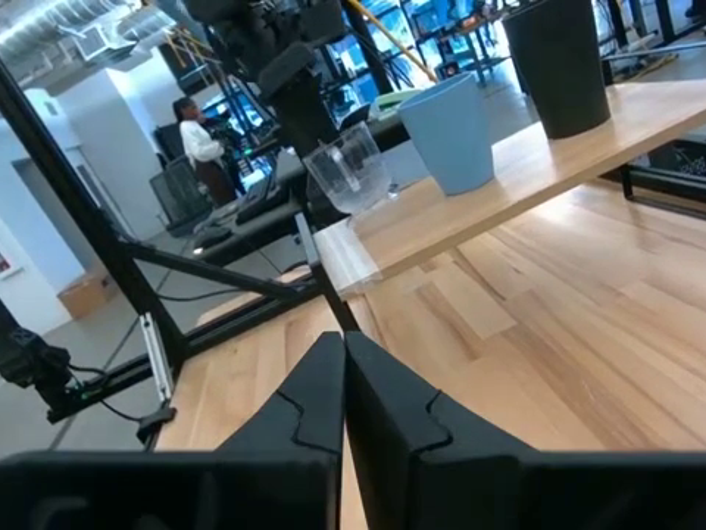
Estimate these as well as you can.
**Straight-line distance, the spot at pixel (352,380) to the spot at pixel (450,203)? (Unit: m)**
0.432 m.

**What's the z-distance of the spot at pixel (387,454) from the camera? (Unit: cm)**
7.1 cm.

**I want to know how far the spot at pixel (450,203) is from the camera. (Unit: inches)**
19.6 in.

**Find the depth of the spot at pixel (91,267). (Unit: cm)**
491.9 cm.

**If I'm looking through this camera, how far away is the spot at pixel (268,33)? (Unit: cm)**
46.7 cm.

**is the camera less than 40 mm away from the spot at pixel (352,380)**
No.

